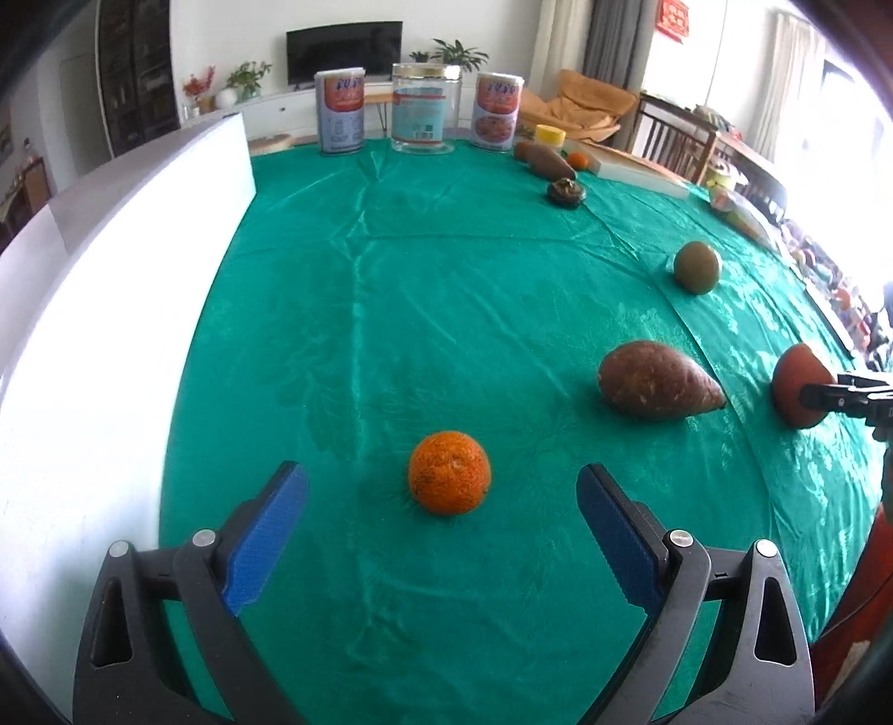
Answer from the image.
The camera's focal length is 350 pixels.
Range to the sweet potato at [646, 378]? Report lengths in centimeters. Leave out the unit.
14.3
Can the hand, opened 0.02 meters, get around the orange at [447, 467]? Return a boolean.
false
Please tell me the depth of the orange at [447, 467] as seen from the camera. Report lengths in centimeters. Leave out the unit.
11.9
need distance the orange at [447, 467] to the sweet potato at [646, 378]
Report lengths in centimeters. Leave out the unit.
10.2
